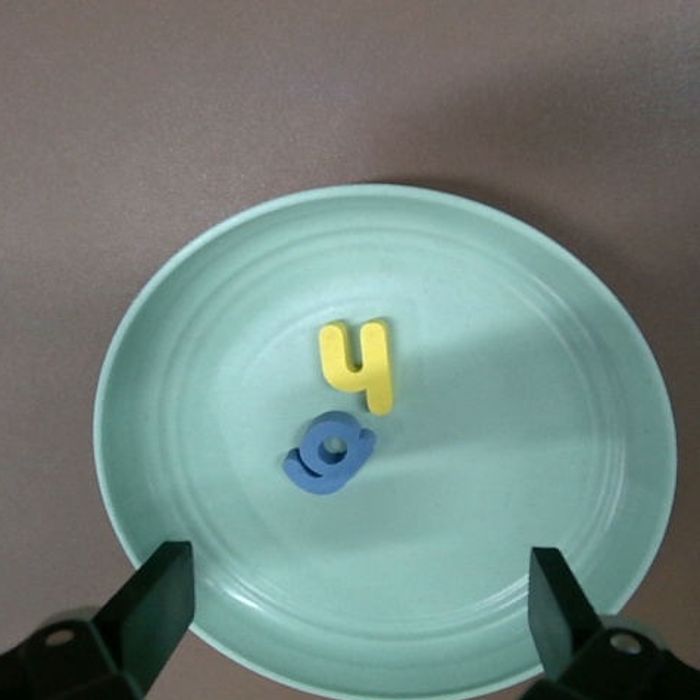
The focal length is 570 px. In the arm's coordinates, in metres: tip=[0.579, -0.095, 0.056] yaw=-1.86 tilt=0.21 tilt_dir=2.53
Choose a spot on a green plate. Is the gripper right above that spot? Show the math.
Green plate: pixel (375, 591)
Spot straight below the gripper: (382, 476)
Offset right in the picture ≈ -0.005 m
Offset up in the picture ≈ -0.054 m
Picture right, in the arm's axes = (cos(yaw), sin(yaw)) = (cos(-1.86), sin(-1.86)) = (-0.285, -0.958)
Picture up, in the arm's axes = (-sin(yaw), cos(yaw)) = (0.958, -0.285)
Move = offset right × picture right + offset up × picture up = -0.005 × (-0.285, -0.958) + (-0.054) × (0.958, -0.285) = (-0.050, 0.020) m
Target = tip + move = (0.579, -0.095) + (-0.050, 0.020) = (0.529, -0.075) m
Distance to move = √((-0.050)² + 0.020²) = 0.054 m
Lined up (within 0.02 m)? 0.054 ≥ 0.02, so no
